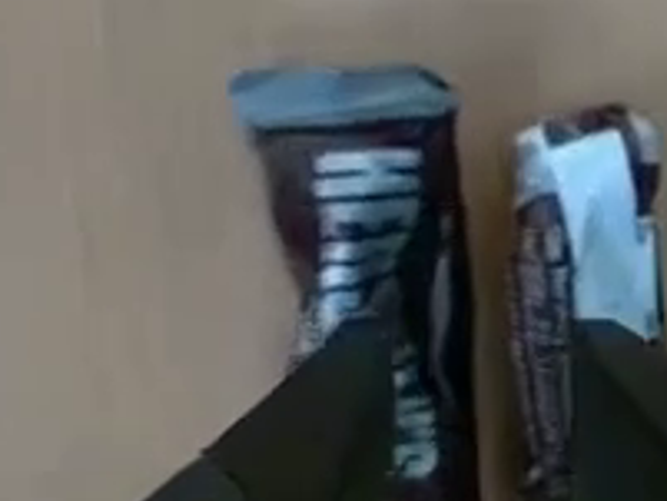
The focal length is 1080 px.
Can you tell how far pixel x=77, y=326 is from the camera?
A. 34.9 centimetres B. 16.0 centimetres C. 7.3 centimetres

B. 16.0 centimetres

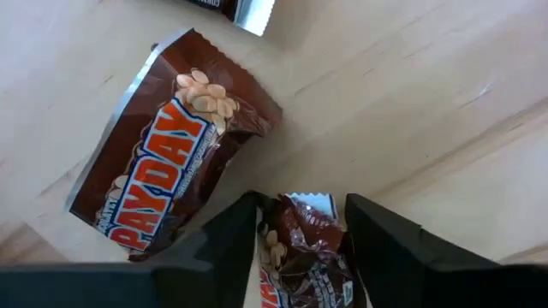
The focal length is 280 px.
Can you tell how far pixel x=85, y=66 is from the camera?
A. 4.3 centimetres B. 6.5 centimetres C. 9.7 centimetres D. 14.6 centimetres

C. 9.7 centimetres

